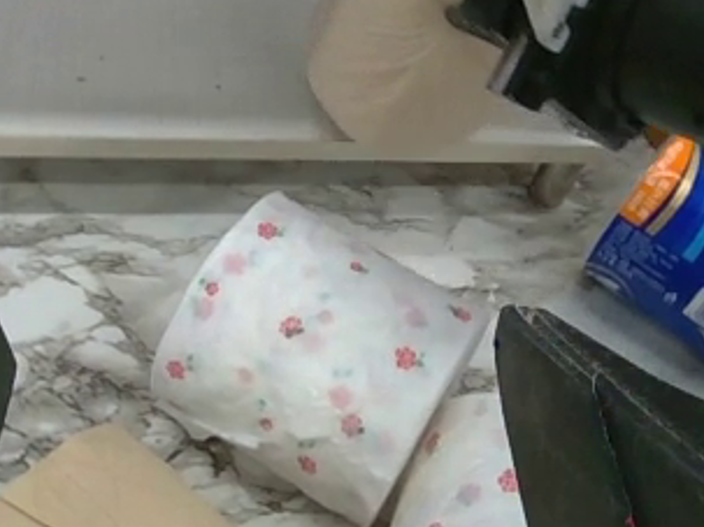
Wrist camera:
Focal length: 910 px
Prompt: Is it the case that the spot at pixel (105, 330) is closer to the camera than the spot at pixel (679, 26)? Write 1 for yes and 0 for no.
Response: 0

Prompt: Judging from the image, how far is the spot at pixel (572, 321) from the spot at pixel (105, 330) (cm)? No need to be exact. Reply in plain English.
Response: It comes to 26 cm.

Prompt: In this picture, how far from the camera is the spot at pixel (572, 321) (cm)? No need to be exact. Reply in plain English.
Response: The spot at pixel (572, 321) sits about 53 cm away.

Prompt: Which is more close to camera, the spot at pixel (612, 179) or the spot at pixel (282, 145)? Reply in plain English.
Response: Pretty sure it's the spot at pixel (282, 145).

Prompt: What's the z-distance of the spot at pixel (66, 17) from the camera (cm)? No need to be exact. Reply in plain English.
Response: Its depth is about 51 cm.

